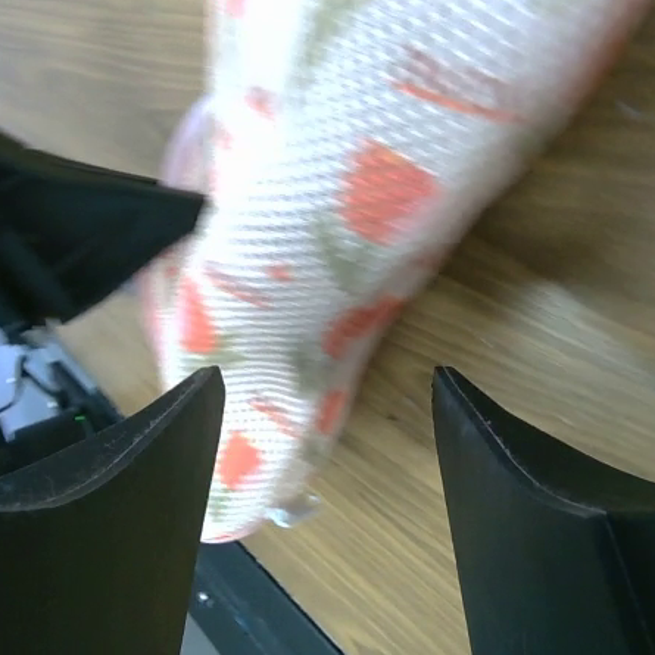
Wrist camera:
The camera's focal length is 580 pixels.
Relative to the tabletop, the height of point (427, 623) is 0.0 cm.
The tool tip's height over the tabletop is 6.9 cm.
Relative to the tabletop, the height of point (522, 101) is 4.4 cm.
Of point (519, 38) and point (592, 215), point (592, 215) is lower.
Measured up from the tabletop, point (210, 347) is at 7.6 cm.
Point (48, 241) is 8.4 cm above the tabletop.
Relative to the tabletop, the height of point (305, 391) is 5.7 cm.
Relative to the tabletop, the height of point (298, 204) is 6.6 cm.
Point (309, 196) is 6.5 cm above the tabletop.
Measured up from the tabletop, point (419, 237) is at 4.6 cm.
